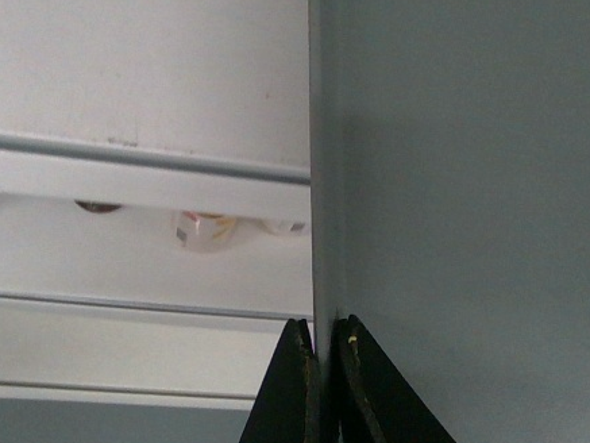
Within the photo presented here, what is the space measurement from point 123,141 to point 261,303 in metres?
0.317

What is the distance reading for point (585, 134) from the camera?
0.126 metres

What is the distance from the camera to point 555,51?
0.426ft

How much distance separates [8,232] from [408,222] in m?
0.517

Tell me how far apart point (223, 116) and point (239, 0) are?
0.287ft

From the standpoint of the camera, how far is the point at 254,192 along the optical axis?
0.934 ft

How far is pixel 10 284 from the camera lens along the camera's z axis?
1.683ft

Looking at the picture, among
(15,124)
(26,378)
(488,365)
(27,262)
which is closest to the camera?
(488,365)

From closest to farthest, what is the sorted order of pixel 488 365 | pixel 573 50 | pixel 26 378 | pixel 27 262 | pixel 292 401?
pixel 292 401, pixel 488 365, pixel 573 50, pixel 27 262, pixel 26 378

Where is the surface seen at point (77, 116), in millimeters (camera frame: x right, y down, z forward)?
(-110, -53, 271)

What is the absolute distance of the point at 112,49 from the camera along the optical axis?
29.3 centimetres

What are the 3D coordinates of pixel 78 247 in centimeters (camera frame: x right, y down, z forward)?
(-21.6, 2.6, 53.8)

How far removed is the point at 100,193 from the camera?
277 millimetres

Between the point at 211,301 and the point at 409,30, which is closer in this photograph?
the point at 409,30

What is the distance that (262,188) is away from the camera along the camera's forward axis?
283 millimetres

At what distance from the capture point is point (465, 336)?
10.9 centimetres

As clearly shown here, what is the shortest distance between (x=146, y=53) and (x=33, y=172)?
0.089 metres

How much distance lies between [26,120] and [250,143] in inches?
4.43

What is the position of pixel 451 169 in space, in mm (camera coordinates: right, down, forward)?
(33, -11, 118)

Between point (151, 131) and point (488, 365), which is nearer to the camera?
point (488, 365)

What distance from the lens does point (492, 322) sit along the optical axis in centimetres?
11.1

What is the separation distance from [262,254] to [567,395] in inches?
18.56

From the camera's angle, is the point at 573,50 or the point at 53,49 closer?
the point at 573,50
